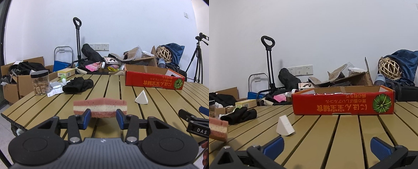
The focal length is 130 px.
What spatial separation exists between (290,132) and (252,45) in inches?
54.90

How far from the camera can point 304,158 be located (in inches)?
6.80

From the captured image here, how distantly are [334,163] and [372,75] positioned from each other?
103.5 cm

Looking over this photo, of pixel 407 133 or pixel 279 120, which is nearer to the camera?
pixel 407 133

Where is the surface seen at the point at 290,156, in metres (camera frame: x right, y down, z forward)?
(-0.040, 0.114, 0.188)

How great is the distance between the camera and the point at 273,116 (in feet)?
1.476

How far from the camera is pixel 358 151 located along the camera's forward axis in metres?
0.173

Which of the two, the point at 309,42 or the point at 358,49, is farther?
the point at 309,42

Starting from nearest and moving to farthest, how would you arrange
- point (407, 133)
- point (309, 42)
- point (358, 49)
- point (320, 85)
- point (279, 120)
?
point (407, 133), point (279, 120), point (320, 85), point (358, 49), point (309, 42)

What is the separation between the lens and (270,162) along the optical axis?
63 mm

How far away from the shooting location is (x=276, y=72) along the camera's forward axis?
128.5 cm

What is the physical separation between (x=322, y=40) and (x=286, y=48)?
358 mm

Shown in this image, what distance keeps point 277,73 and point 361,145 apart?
1.192 meters

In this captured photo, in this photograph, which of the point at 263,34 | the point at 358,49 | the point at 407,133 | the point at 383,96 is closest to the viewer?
the point at 407,133

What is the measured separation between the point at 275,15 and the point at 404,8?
1329 millimetres

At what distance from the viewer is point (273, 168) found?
5.8cm

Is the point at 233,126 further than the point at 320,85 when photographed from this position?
No

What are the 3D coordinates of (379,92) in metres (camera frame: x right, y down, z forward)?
(0.185, 0.019, 0.338)

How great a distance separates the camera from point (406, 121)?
26.1 cm

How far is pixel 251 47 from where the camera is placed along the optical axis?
1362 millimetres

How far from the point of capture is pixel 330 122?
0.327 meters

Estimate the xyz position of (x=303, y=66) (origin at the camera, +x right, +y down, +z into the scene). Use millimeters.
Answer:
(-94, -169, 1209)

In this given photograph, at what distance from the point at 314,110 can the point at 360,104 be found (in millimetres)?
142
